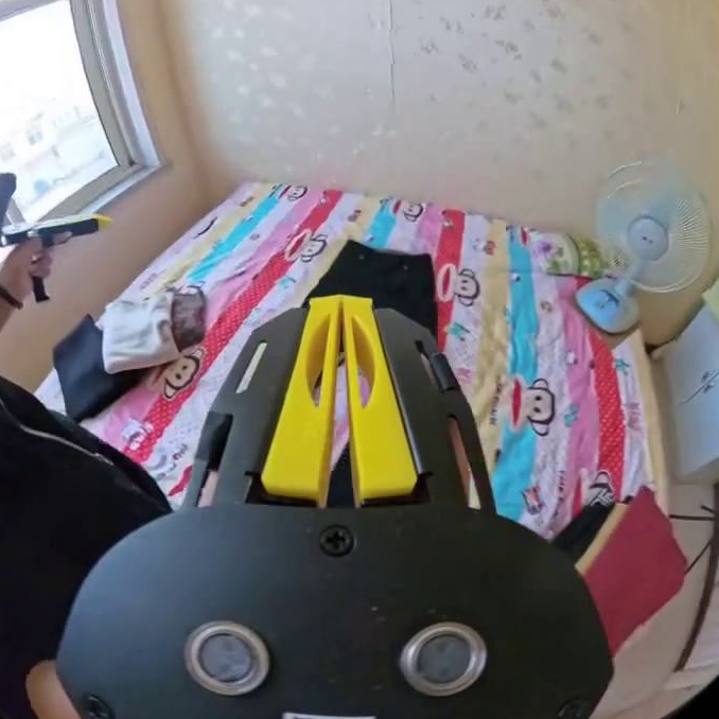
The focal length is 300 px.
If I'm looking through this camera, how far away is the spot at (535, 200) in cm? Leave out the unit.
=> 112.9
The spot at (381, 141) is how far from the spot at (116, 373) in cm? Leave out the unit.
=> 147.4
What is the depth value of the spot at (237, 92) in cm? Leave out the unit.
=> 108.5
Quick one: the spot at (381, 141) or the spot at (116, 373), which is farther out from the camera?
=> spot at (381, 141)
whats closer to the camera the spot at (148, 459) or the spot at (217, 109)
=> spot at (148, 459)
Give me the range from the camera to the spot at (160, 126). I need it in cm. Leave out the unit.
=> 113.3
